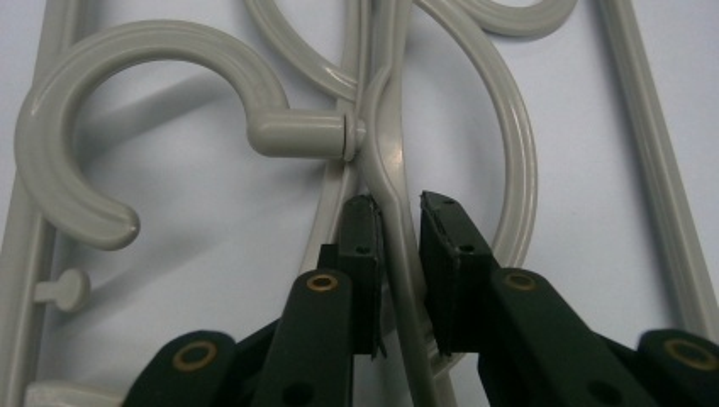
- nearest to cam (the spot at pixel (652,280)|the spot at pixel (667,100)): The spot at pixel (652,280).
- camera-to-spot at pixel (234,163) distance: 4.6 inches.
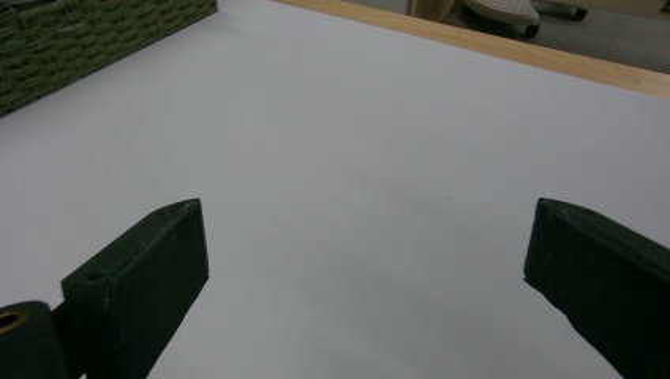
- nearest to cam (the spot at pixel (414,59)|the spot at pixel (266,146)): The spot at pixel (266,146).
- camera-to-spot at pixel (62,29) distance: 13.8 inches.
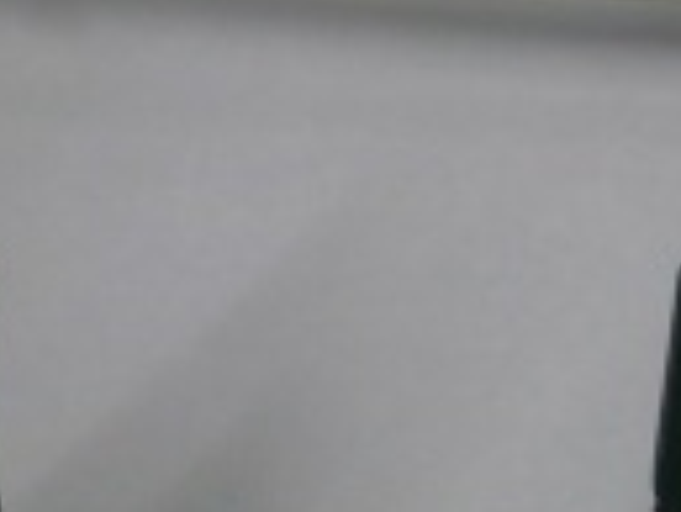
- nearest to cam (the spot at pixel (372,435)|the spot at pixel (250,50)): The spot at pixel (372,435).
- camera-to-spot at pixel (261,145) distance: 7.3 inches.
